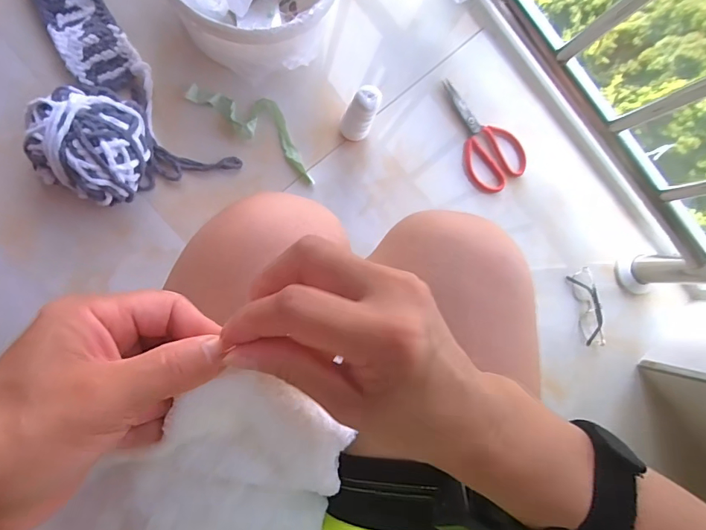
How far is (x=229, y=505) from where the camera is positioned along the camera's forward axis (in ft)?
0.786

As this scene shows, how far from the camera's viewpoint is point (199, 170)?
63.0 cm

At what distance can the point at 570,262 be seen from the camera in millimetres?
795

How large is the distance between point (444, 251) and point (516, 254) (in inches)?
1.95

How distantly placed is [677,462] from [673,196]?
582mm

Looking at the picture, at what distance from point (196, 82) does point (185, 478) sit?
0.564 m

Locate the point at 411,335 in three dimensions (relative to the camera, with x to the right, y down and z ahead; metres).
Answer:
(0.022, 0.026, 0.163)

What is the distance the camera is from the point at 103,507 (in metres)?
0.240

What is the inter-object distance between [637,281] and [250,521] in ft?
2.324

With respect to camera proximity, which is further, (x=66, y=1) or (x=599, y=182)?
(x=599, y=182)

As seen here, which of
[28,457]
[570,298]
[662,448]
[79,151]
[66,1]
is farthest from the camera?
[662,448]

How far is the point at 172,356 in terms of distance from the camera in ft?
0.583

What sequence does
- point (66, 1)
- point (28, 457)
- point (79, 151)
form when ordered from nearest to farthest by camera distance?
1. point (28, 457)
2. point (79, 151)
3. point (66, 1)

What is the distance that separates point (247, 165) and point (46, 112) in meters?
0.246

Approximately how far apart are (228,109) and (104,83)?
16.6 cm

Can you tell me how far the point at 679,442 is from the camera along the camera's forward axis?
33.29 inches

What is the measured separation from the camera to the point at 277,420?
22.1 centimetres

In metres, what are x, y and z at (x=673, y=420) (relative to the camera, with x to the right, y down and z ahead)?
(0.608, 0.296, 0.842)

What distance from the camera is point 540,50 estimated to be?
1.954 feet

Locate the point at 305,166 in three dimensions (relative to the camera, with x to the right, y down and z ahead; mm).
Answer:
(-70, -147, 660)

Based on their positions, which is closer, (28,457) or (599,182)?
(28,457)

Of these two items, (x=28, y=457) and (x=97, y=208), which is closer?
(x=28, y=457)

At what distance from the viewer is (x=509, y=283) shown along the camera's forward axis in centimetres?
28.4
